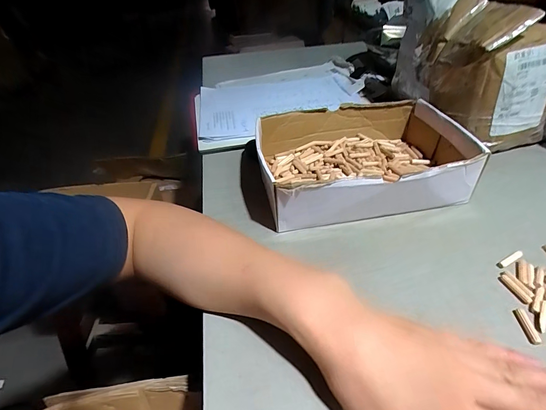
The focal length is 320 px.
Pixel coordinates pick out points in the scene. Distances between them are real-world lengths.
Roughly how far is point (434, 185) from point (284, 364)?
230 mm

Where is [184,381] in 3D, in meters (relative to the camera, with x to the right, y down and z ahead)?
(-0.088, 0.175, 0.317)

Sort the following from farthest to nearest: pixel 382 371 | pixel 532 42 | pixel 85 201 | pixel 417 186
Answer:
pixel 532 42 > pixel 417 186 > pixel 85 201 > pixel 382 371

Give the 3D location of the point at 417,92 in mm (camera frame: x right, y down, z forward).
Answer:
(206, -159, 452)

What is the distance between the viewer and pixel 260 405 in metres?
0.221

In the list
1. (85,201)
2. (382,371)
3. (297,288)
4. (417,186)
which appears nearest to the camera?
(382,371)

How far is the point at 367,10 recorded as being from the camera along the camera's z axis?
1005 mm

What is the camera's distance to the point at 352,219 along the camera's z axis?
1.152 ft

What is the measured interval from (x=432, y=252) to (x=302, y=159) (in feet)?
0.632

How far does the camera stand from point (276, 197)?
31.7 cm

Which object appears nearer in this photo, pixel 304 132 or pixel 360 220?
pixel 360 220

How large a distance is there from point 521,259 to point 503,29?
24.8 centimetres

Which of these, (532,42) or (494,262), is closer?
(494,262)

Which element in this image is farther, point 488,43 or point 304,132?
point 304,132

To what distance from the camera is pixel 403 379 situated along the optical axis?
7.60 inches

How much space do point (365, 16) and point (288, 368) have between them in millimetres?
1102

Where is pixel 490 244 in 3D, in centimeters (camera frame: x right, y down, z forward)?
(21.9, 4.0, 32.0)

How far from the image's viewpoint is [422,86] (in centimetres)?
44.0

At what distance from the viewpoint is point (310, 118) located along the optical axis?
43.4 centimetres

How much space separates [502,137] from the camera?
1.362ft

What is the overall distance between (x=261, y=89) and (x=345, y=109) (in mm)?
305

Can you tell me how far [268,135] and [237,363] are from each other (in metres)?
0.290

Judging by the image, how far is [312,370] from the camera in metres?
0.235
